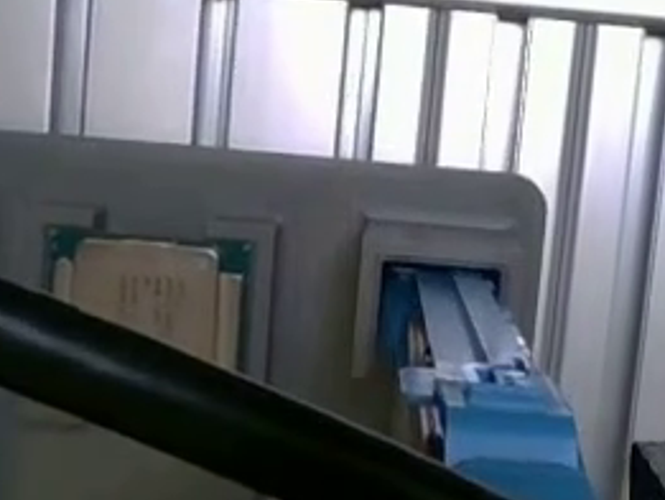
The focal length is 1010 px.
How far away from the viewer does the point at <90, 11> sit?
27.3 centimeters
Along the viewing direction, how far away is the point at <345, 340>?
27.1 centimeters
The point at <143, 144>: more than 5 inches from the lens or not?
yes
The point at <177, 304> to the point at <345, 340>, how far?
4.5 centimeters
